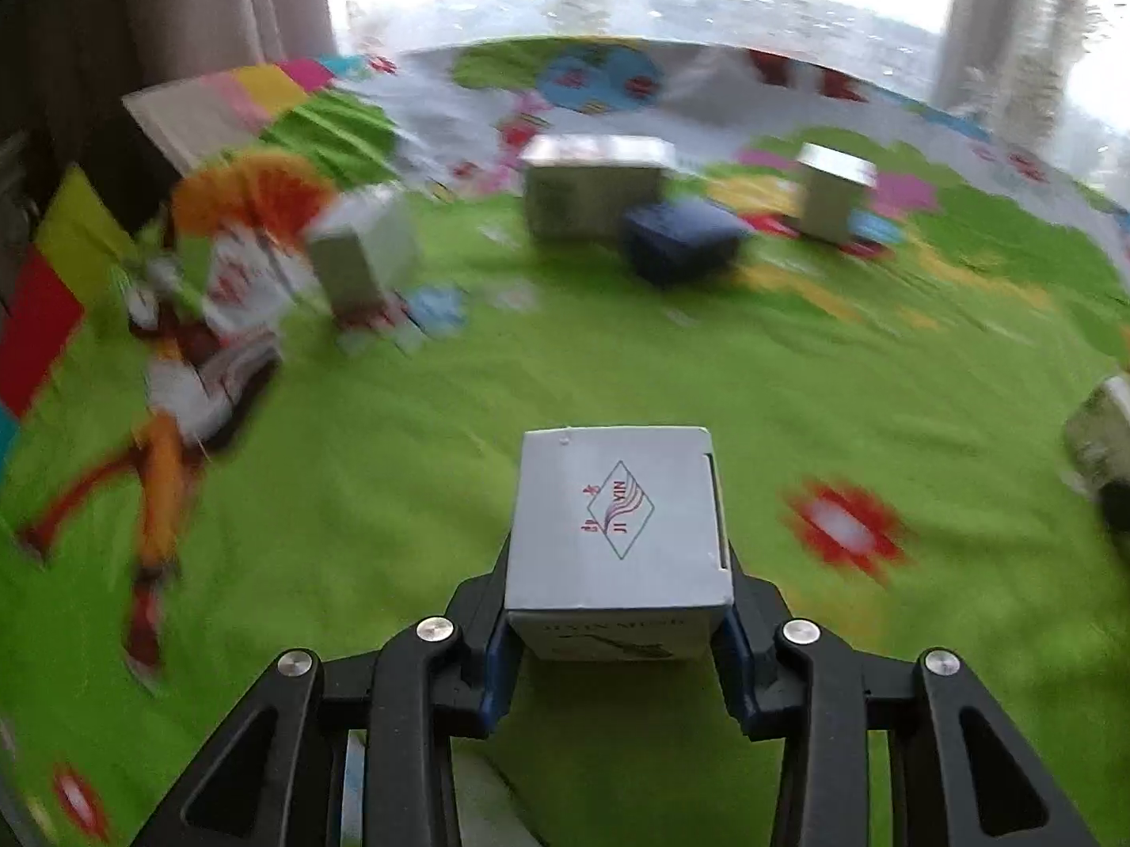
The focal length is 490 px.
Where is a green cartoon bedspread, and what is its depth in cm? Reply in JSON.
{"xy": [911, 386], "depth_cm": 17.1}
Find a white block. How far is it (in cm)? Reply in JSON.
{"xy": [616, 540], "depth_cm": 8.9}
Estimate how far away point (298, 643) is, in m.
0.108
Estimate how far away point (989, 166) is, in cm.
29.0
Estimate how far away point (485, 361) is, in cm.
17.7
